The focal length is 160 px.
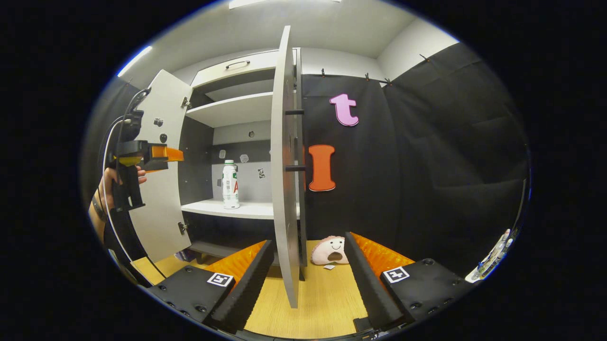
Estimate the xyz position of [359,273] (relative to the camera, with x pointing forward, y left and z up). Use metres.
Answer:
(0.080, -0.039, -0.080)

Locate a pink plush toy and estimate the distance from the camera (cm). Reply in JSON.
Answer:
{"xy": [330, 250], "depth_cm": 64.7}

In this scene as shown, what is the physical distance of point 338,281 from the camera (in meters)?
0.522

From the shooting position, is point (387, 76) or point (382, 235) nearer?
point (382, 235)

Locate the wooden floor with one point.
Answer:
[313,299]

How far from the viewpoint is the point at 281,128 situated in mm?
186

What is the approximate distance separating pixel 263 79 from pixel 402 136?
824 mm

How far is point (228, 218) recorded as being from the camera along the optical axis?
2.454 ft

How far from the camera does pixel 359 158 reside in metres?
0.805

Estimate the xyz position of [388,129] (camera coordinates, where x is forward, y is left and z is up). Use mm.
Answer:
(783, -510, 312)

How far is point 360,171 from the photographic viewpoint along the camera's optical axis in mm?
806

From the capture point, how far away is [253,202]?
646 millimetres

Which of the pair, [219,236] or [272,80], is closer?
[272,80]

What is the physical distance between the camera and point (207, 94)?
0.521 metres

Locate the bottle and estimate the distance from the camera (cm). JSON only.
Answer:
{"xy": [230, 183], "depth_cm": 50.2}

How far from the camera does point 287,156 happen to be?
9.20 inches

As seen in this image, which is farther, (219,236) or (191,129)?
(219,236)

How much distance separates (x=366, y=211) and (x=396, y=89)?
928 millimetres

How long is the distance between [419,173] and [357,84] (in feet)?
2.452

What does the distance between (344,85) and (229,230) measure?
1252mm
